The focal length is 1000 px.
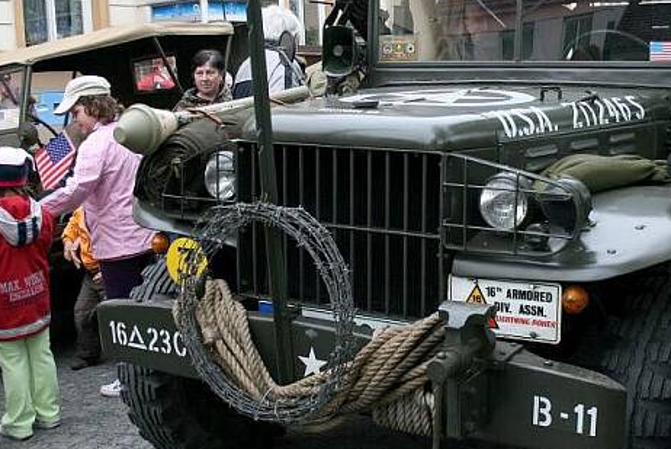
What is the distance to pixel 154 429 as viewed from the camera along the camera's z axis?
12.1 ft

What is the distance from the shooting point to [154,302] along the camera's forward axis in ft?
10.9

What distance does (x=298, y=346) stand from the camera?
3.07 m

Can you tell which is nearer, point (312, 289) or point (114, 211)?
point (312, 289)

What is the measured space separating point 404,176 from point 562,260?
21.8 inches

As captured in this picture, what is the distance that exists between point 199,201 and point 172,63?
12.1 ft

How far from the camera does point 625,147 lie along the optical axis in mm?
3858

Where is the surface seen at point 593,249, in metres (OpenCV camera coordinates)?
(0.72, 0.07, 2.79)

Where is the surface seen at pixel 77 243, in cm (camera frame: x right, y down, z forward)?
(-133, 9, 526)

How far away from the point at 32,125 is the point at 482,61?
2927mm

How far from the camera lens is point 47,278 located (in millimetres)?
4488

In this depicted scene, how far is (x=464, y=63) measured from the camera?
443 cm

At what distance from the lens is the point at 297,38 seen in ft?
25.4

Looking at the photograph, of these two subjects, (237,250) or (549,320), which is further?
(237,250)

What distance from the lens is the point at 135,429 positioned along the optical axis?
441cm

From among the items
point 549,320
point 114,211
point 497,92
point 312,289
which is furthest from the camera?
point 114,211

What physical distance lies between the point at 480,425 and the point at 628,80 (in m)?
2.00

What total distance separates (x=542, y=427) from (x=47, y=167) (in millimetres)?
3655

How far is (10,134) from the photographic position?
5.96 m

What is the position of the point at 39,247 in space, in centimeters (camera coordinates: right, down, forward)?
(-128, 10, 443)

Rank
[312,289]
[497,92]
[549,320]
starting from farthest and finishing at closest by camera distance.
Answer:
[497,92]
[312,289]
[549,320]

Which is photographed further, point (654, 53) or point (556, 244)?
point (654, 53)

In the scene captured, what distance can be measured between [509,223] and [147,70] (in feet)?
15.9
